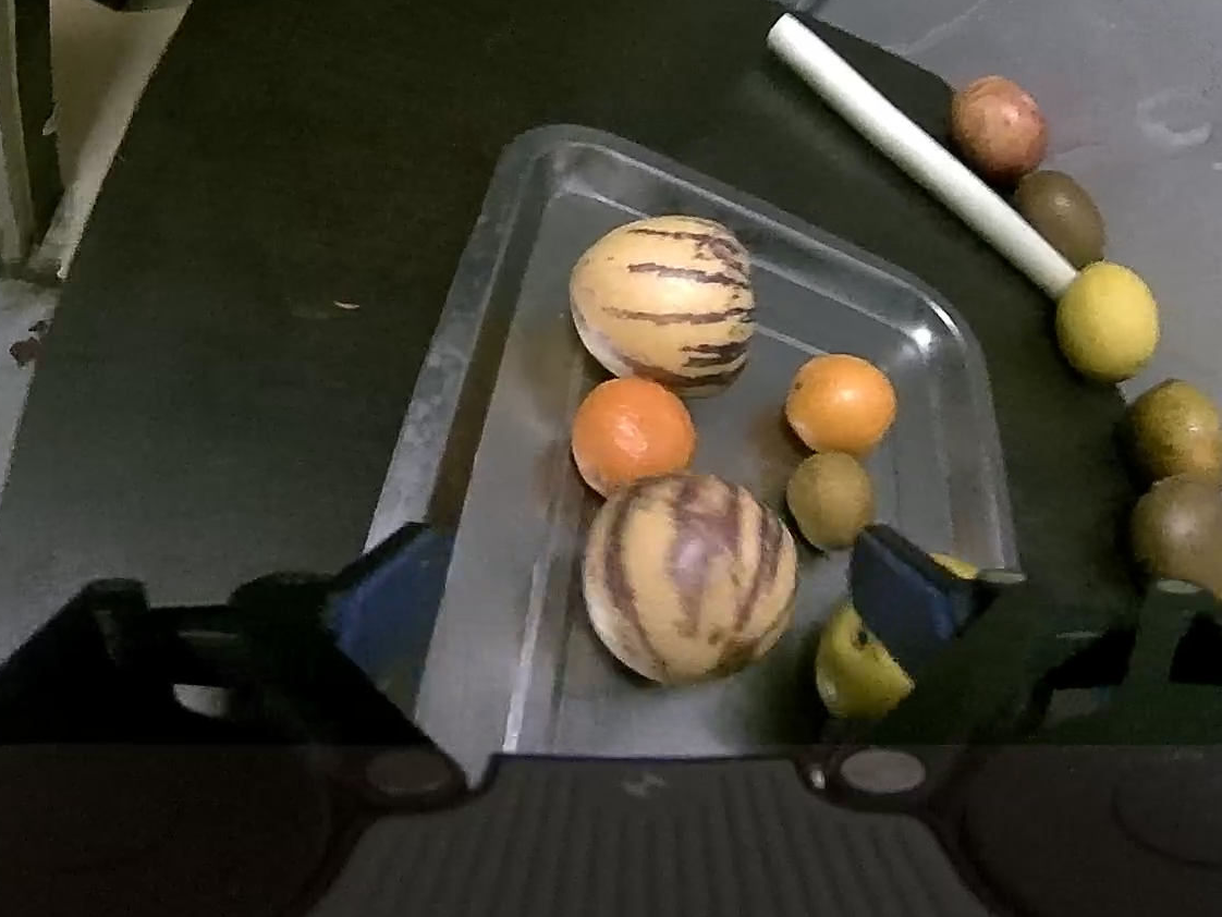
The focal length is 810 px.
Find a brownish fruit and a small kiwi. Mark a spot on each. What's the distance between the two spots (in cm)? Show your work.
Brownish fruit: at (1175, 433), depth ≈ 32.2 cm
Small kiwi: at (830, 499), depth ≈ 22.6 cm
Difference across the image ≈ 19.5 cm
Depth difference = 32.2 - 22.6 = 9.6 cm
Total distance = √(difference across the image² + depth difference²) = √(19.5² + 9.6²) = 21.7 cm
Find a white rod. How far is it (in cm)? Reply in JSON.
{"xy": [917, 153], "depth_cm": 40.0}
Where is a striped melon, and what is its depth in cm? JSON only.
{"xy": [663, 300], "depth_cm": 21.4}
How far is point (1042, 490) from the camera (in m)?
0.312
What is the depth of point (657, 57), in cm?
37.1
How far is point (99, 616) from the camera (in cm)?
8.2
